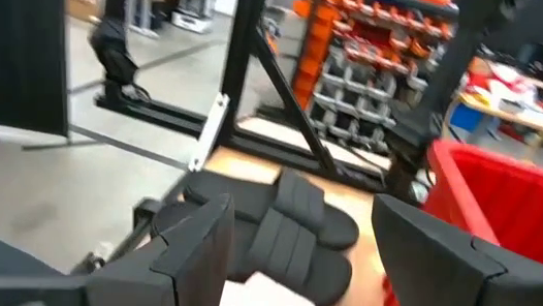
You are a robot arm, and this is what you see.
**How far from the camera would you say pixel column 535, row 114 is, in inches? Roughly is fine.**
77 inches.

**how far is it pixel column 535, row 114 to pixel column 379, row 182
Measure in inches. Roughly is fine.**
74 inches.

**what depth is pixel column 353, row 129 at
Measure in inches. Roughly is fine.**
85 inches.

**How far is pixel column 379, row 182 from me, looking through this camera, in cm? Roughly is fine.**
66 centimetres.

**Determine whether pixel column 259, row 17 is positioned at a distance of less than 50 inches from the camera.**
Yes.

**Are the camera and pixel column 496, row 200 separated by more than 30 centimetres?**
Yes.

